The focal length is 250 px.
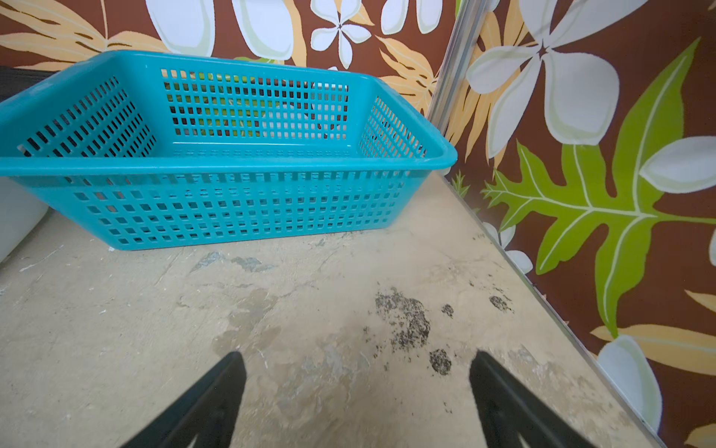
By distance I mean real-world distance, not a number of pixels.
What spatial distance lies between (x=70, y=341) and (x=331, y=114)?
0.372 meters

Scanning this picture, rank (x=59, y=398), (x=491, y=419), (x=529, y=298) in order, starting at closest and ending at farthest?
(x=491, y=419) < (x=59, y=398) < (x=529, y=298)

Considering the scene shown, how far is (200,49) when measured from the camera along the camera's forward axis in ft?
1.208

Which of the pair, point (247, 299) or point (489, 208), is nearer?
point (247, 299)

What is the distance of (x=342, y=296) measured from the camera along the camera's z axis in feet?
0.765

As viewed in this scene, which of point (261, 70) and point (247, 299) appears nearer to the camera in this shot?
point (247, 299)

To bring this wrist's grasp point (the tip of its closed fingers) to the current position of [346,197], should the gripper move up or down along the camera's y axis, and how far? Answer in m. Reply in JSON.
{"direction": "up", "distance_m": 0.074}

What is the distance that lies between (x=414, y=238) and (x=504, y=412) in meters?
0.233

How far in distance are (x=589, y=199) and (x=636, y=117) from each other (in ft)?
0.264

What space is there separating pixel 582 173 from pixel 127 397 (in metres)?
0.446

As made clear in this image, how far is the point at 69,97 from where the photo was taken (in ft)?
0.722

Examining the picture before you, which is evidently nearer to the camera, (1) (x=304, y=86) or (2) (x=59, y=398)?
(2) (x=59, y=398)

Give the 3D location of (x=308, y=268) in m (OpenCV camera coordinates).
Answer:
(-0.047, 0.042, 0.250)

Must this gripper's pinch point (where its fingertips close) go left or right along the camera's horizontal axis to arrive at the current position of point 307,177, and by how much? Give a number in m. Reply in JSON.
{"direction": "left", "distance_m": 0.041}

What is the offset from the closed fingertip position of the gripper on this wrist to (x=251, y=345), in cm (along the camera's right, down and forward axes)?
(-8.1, 3.6, 9.7)

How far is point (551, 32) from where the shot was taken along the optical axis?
1.009 ft

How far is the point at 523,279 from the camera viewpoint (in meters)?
0.290

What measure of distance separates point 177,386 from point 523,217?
1.368 ft

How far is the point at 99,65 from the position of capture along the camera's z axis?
10.31 inches

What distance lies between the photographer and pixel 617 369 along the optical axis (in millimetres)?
261

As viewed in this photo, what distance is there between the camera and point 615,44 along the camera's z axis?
249mm

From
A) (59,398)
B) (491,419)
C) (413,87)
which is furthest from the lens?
(413,87)

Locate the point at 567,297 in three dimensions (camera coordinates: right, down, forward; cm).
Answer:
(25.6, 8.4, 30.6)

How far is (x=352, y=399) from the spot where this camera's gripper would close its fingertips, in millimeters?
105

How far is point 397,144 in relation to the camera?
32.1cm

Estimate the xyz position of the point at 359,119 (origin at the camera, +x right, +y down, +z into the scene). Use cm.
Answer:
(0.5, -16.0, 41.7)

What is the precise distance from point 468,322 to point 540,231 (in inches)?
7.37
